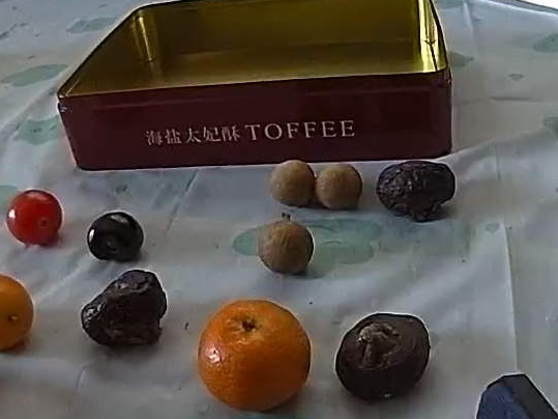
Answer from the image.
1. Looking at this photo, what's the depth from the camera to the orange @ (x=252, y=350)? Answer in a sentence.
In camera coordinates, the orange @ (x=252, y=350) has a depth of 21.4 cm.
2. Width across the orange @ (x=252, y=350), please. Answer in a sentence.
To fit around the orange @ (x=252, y=350), the fingers should spread 3.9 cm.
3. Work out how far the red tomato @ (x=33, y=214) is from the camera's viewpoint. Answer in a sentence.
The range from the camera to the red tomato @ (x=33, y=214) is 33.0 cm.
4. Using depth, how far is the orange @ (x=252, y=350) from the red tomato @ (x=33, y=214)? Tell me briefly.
Straight-line distance, the orange @ (x=252, y=350) to the red tomato @ (x=33, y=214): 16.5 cm.
